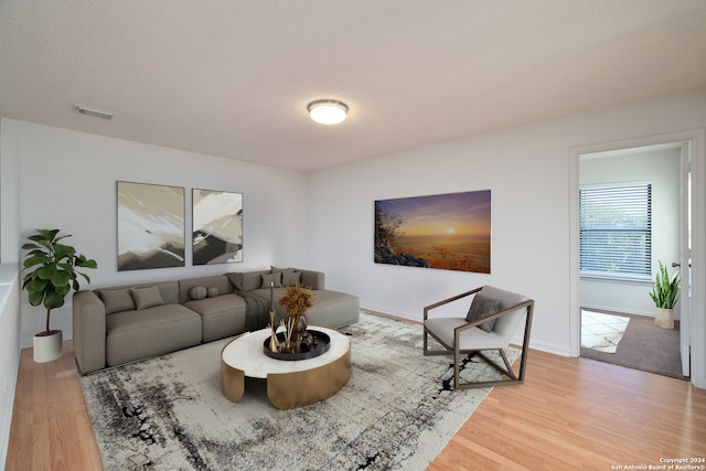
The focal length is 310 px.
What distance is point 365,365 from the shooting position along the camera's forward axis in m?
3.08

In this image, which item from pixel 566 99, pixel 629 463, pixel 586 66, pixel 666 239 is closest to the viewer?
pixel 629 463

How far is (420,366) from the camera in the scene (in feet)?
10.0

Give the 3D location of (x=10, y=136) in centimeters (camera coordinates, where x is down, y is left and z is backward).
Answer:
(-107, 368, -333)

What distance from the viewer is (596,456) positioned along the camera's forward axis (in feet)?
6.18

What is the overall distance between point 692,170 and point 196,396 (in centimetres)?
466

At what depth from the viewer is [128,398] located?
2455 mm

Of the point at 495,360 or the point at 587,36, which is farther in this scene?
the point at 495,360

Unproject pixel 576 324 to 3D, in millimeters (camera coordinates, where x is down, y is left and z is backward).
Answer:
(961, -2403, -3340)

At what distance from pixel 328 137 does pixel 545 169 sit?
8.58 ft

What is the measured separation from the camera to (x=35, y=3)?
5.54 ft

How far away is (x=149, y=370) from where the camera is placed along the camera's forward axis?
2.96 m

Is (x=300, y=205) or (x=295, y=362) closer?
(x=295, y=362)

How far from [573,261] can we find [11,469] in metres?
4.67

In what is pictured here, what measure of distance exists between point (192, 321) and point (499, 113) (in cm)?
403

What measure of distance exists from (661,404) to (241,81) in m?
4.24

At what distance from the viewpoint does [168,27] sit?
188 cm

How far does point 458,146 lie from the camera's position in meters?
4.20

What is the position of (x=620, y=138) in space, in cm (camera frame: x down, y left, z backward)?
(-96, -263, -305)

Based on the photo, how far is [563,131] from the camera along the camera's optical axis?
11.0ft

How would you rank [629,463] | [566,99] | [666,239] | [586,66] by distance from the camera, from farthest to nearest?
[666,239] > [566,99] > [586,66] > [629,463]

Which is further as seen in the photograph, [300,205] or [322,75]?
[300,205]

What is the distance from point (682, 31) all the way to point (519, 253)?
7.62 ft
